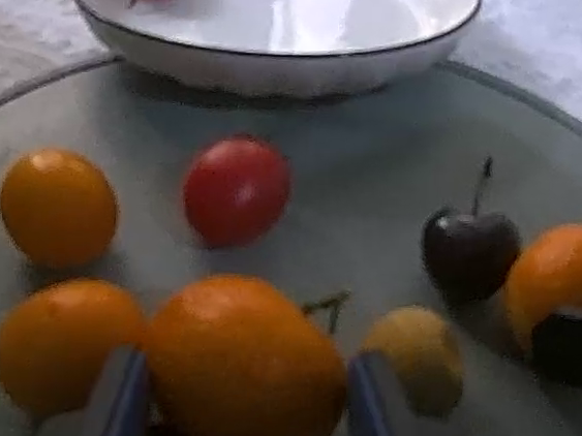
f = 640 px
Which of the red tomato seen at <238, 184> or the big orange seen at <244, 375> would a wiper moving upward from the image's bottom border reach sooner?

the big orange

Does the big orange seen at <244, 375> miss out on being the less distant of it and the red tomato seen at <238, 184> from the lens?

no

